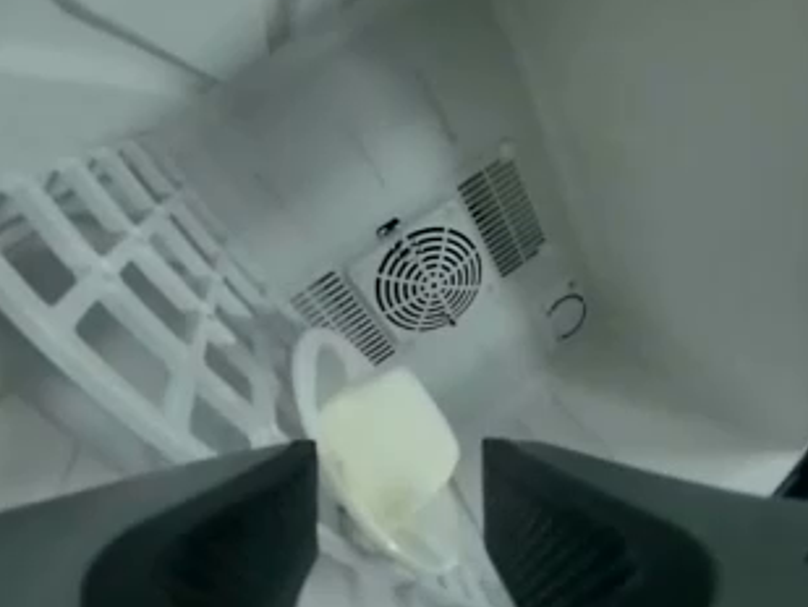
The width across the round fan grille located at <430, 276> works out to 8 cm.
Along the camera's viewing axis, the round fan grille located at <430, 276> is 28 cm out.
